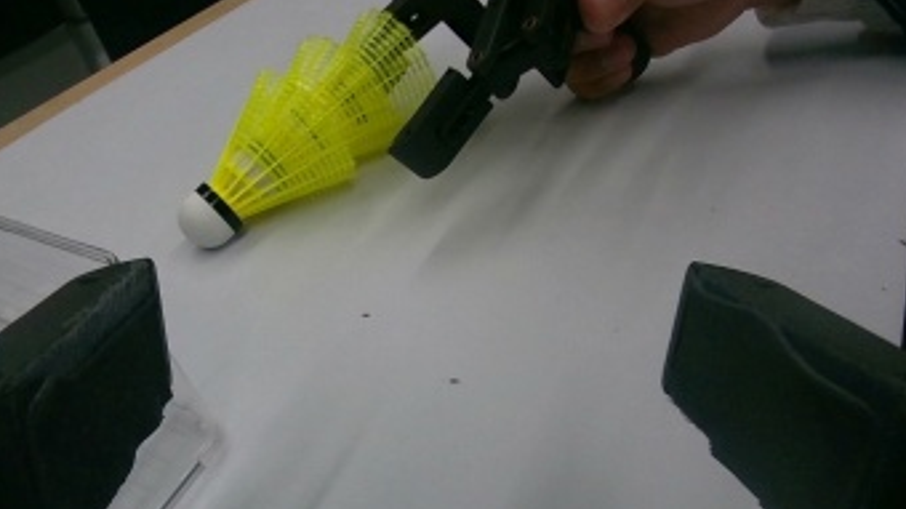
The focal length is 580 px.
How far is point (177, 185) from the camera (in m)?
0.326
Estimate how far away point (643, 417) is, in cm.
17.5
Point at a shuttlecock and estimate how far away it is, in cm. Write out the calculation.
Position in the image: (326, 115)
Endpoints: (179, 220), (413, 45)
Apparent span = √((413 − 179)² + (220 − 45)²) = 292 px
Real span ≈ 13.9 cm
Distance from the camera = focal length × real span ÷ apparent span = 580 × 13.9 ÷ 292 = 27.6 cm
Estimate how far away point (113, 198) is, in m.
0.329
